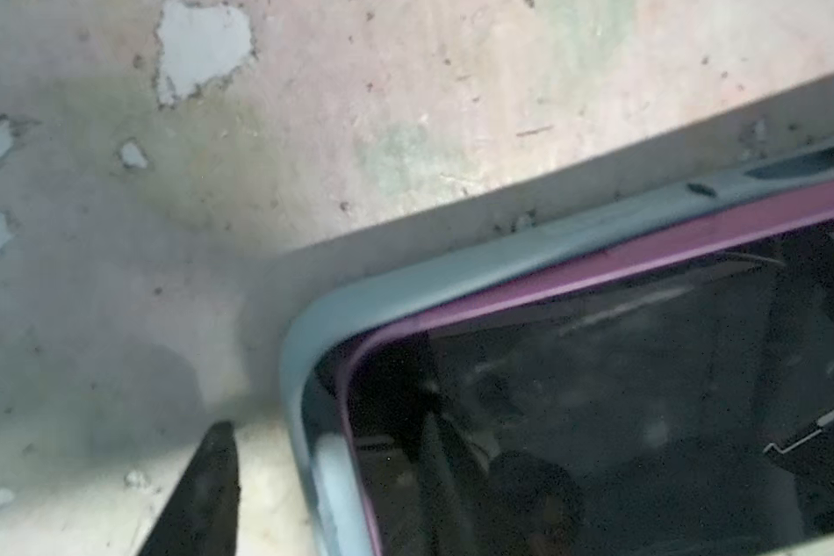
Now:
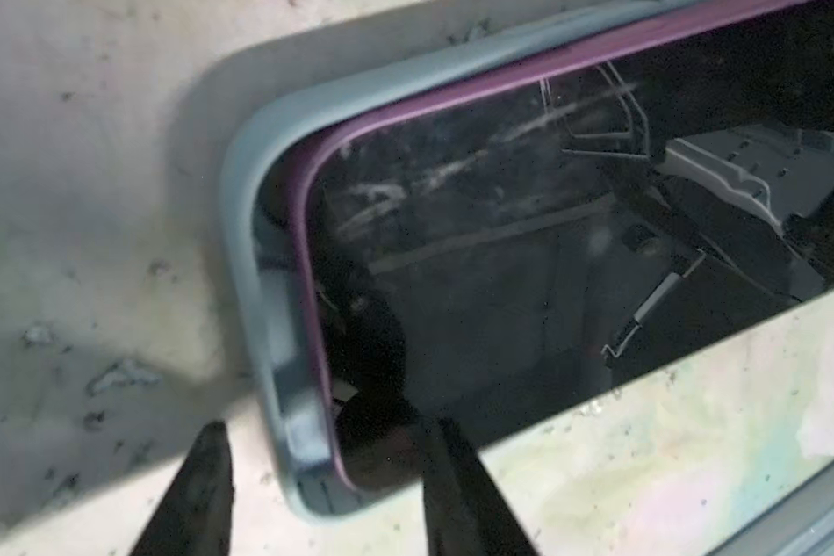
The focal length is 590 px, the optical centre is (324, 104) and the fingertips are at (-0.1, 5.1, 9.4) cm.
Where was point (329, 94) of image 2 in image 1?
[374, 293]
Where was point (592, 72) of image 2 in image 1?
[635, 275]
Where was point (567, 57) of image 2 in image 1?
[605, 263]
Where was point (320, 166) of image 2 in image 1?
[359, 365]
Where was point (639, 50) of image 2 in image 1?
[684, 258]
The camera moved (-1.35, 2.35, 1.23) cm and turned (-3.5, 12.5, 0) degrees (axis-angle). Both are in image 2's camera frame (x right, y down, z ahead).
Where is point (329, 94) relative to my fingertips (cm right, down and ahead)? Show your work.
Match in image 1: (374, 293)
Lens distortion: small, but non-square pixels can throw off triangulation
Estimated depth ≈ 8.3 cm
Right of the camera = (x - centre x) · depth / focal length = (329 - 324) · 8.3 / 590 = 0.1 cm
Down from the camera = (y - centre y) · depth / focal length = (94 - 104) · 8.3 / 590 = -0.1 cm
Offset = (right, down, depth) - fingertips = (0.1, -0.1, 8.3) - (-0.1, 5.1, 9.4) = (0.2, -5.2, -1.1) cm
Between the fingers? no
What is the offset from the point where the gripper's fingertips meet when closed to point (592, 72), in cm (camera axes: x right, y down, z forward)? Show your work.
Match in image 1: (635, 275)
Lens distortion: small, but non-square pixels can throw off triangulation
Estimated depth ≈ 9.0 cm
Right of the camera = (x - centre x) · depth / focal length = (592 - 324) · 9.0 / 590 = 4.1 cm
Down from the camera = (y - centre y) · depth / focal length = (72 - 104) · 9.0 / 590 = -0.5 cm
Offset = (right, down, depth) - fingertips = (4.1, -0.5, 9.0) - (-0.1, 5.1, 9.4) = (4.2, -5.6, -0.4) cm
Between the fingers? no
